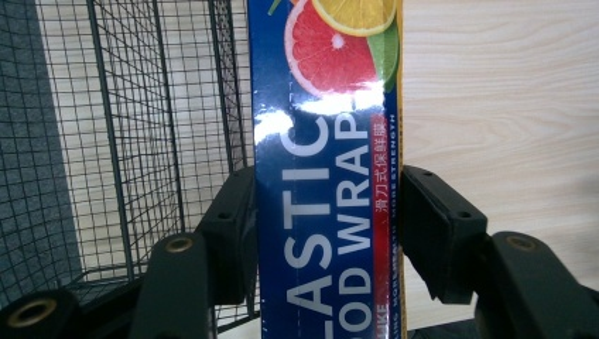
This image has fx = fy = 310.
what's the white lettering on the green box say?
The box is blue, not green, and the visible white letters read "LASTIC" and "OOD WRAP".
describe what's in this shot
A black two-finger gripper holds a blue plastic food wrap box with citrus fruit pictured on it, above a light wood-look surface with a black wire basket on the left.
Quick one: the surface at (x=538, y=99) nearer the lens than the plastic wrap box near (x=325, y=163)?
No
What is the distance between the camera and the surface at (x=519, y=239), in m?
0.068 m
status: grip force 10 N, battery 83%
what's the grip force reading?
10 N
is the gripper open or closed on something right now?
closed on a box
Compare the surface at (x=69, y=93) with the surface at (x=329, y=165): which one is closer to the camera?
The surface at (x=329, y=165)
